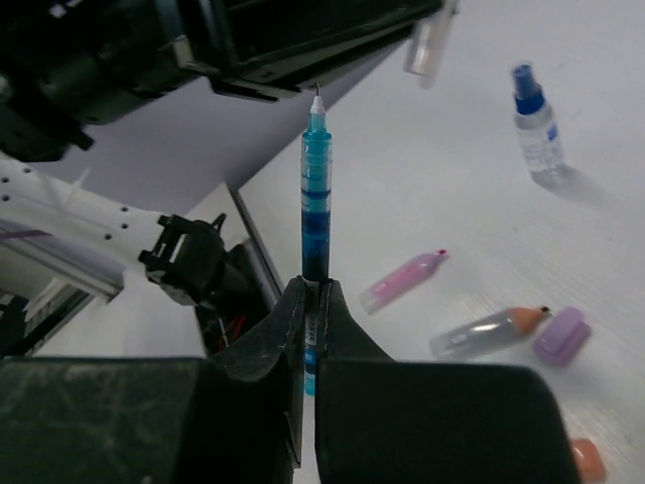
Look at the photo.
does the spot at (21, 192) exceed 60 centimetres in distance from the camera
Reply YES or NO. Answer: NO.
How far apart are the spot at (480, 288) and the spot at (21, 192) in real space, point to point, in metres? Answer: Looks like 0.459 metres.
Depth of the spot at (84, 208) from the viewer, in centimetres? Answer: Approximately 41.2 centimetres.
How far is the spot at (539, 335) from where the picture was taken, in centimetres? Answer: 31.9 centimetres or so.
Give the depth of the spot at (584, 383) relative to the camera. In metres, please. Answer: Roughly 0.286 metres from the viewpoint.
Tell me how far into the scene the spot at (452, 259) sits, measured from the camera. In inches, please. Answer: I'd estimate 15.9 inches.
